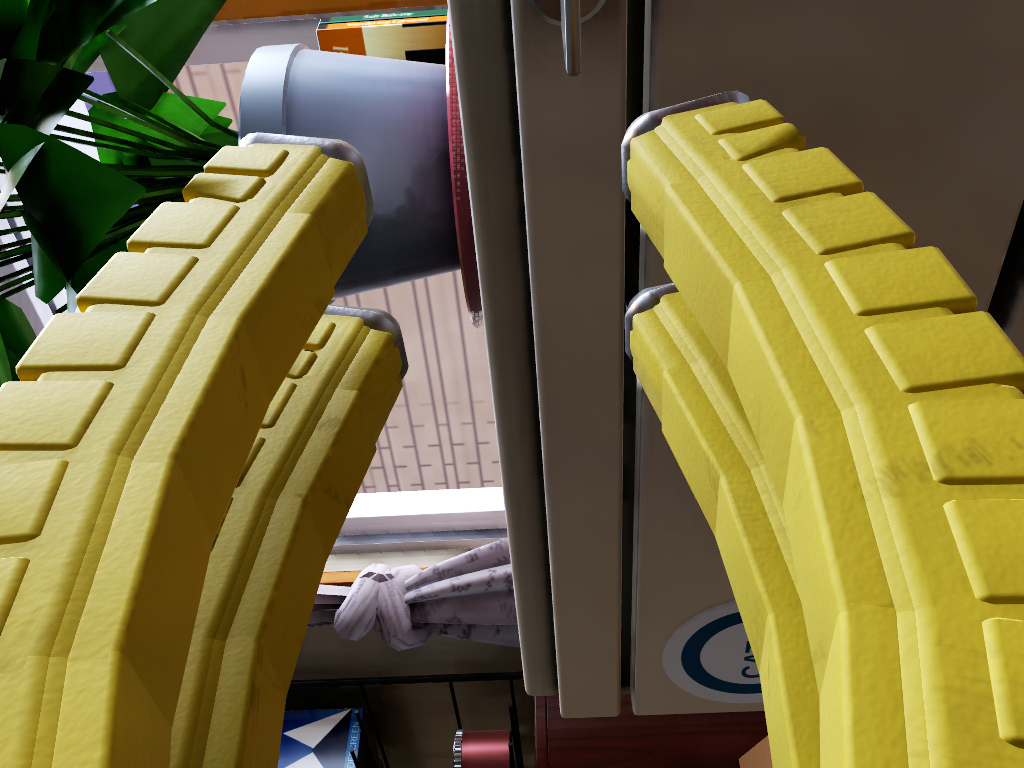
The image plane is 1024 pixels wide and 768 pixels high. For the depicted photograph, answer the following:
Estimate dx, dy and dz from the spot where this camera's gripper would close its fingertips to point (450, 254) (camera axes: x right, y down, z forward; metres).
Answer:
(-0.030, -0.048, 0.341)

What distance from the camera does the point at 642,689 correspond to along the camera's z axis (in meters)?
0.383

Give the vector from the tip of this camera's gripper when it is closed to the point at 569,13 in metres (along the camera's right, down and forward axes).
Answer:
(0.012, -0.051, 0.031)

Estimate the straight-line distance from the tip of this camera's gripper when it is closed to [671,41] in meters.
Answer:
0.092

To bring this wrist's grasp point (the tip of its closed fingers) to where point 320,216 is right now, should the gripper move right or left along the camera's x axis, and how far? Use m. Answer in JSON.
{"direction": "left", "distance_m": 0.024}

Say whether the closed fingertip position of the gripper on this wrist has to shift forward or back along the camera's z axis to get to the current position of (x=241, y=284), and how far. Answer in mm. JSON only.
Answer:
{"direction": "back", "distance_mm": 36}

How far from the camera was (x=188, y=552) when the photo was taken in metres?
0.090

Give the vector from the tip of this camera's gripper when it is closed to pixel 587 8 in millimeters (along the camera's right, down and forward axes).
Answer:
(17, -60, 53)

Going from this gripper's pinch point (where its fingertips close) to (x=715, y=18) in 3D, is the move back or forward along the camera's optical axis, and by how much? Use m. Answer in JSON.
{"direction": "forward", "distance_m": 0.060}

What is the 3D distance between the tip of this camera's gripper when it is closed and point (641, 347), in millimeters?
24

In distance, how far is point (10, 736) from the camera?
0.068m

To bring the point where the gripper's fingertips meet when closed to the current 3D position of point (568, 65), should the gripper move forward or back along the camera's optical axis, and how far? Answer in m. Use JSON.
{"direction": "forward", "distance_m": 0.038}

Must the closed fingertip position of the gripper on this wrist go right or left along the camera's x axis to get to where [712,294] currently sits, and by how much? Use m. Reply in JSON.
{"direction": "right", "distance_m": 0.024}

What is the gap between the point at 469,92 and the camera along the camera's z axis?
9.18 inches

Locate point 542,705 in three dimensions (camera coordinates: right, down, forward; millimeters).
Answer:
(44, 462, 1378)

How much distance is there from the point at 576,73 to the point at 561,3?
1.7 cm

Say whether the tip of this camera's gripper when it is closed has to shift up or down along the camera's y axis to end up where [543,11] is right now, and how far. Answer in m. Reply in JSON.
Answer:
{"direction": "up", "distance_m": 0.060}

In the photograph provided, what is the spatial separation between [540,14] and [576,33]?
0.98 inches

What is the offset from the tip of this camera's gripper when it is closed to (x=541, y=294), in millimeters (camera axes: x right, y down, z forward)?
(9, -6, 109)
